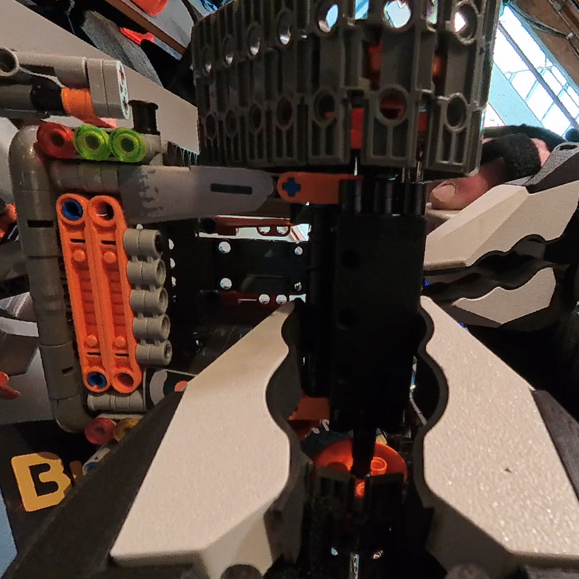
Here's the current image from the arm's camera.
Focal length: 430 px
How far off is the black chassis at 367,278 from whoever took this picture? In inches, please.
4.4

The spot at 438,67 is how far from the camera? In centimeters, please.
9.5

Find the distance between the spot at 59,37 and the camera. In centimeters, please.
48.0

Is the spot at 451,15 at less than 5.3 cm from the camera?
no

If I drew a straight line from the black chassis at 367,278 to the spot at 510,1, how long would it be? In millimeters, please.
6484

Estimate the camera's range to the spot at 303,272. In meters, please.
0.135

